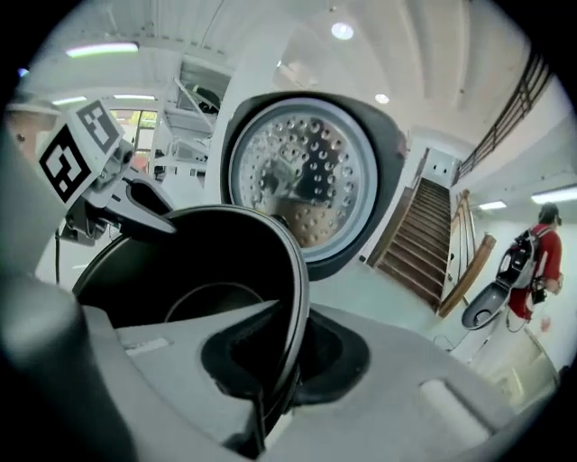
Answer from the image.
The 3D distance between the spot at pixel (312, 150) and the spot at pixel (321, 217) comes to 8.9 cm.
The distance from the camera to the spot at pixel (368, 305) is 125.7 cm.
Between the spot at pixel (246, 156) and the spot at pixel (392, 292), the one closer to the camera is the spot at pixel (246, 156).
